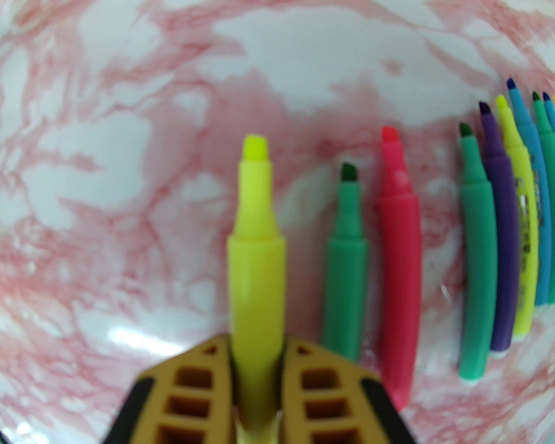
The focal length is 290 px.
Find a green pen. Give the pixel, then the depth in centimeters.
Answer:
(347, 260), 9.2 centimeters

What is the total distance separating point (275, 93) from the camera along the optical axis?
4.16 inches

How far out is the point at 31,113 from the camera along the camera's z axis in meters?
0.118

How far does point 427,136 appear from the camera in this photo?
0.330 ft

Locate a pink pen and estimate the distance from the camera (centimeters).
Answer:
(399, 269), 9.2 centimeters

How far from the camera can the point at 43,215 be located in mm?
116

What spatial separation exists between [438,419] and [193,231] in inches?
6.55

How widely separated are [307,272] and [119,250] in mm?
78

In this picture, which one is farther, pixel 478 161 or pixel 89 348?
pixel 89 348

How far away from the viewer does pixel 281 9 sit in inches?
4.13

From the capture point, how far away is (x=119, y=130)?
0.367 feet

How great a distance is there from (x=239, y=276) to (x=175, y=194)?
5.1 cm

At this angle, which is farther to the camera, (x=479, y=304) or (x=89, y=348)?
(x=89, y=348)

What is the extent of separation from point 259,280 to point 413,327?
6.5 centimetres

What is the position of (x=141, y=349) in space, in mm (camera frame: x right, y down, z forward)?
(-54, 64, 112)

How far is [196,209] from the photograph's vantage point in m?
0.109

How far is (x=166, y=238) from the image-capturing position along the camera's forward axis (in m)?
0.110

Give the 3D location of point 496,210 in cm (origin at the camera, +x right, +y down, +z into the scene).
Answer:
(9.8, 0.0, 8.8)

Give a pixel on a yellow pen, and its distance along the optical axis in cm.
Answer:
(256, 243), 7.2 cm
